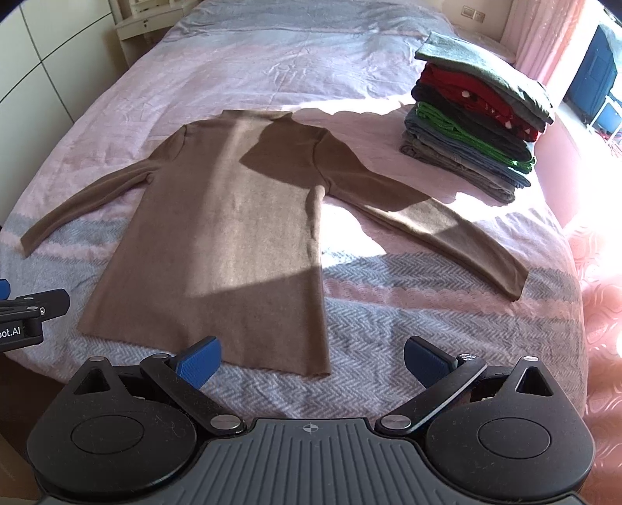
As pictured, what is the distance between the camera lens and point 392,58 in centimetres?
79.7

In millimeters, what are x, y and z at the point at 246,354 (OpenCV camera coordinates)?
(-82, 108, 350)

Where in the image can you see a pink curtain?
(544, 30)

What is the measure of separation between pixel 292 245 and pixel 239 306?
134 millimetres

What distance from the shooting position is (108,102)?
0.690m

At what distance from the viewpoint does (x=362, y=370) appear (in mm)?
360

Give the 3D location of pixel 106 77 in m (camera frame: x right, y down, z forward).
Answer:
(-1.551, -1.448, 1.405)

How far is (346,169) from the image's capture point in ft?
1.801

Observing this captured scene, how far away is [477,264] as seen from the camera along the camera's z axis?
1.395 ft

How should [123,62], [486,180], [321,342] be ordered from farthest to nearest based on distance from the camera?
[123,62] → [486,180] → [321,342]

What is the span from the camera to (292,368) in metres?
0.343

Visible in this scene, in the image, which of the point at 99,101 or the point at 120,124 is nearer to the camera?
the point at 120,124

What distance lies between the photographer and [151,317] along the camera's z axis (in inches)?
14.36

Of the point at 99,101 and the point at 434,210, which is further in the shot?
the point at 99,101

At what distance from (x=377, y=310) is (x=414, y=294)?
0.069 metres

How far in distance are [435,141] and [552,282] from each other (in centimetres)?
37.9

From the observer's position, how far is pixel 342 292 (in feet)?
1.441

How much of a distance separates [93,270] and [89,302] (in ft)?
0.276
